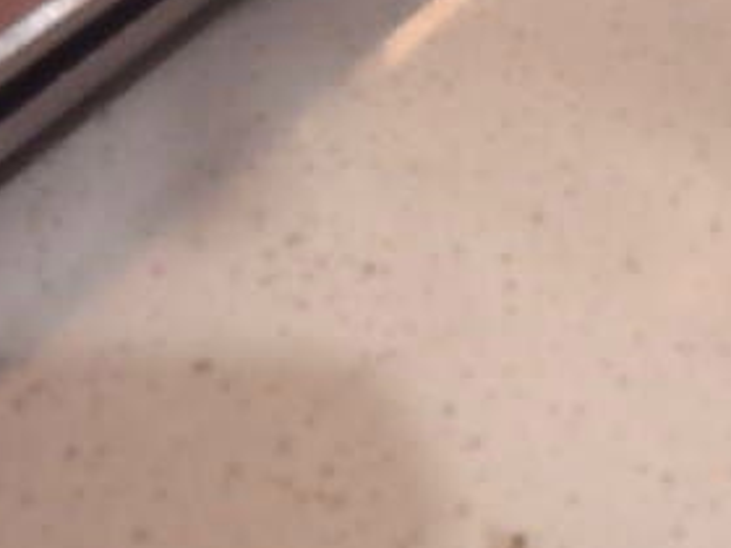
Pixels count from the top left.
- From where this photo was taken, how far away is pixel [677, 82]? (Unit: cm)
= 16.9
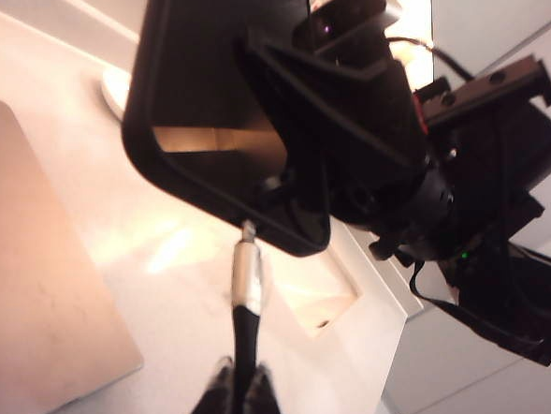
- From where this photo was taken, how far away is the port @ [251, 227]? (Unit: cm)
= 12.3
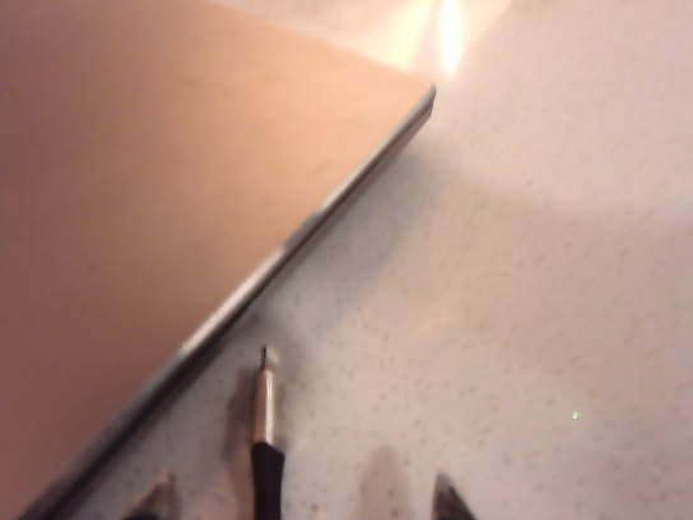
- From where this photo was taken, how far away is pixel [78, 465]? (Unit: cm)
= 11.2
